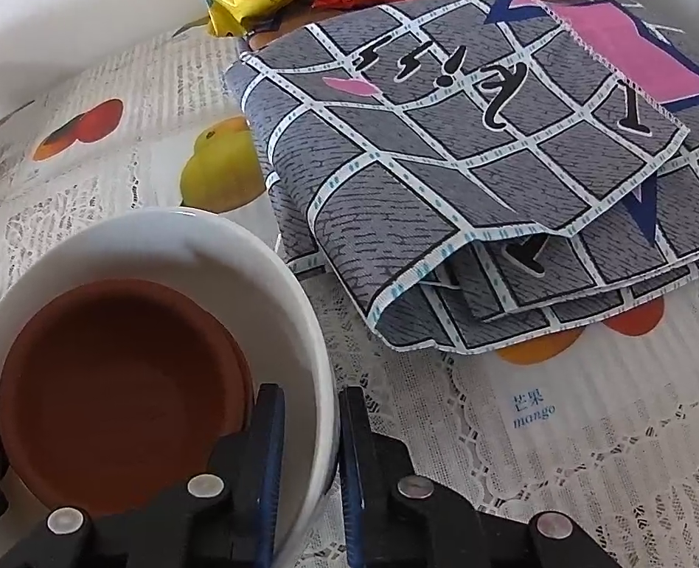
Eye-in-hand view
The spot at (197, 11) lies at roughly 35.9cm from the camera.
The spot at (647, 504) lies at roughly 12.1cm from the camera.
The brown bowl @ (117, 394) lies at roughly 12.0cm from the camera.
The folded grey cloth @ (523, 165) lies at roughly 16.4cm from the camera.
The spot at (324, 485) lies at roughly 8.2cm from the camera.
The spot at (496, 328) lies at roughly 14.2cm from the camera.
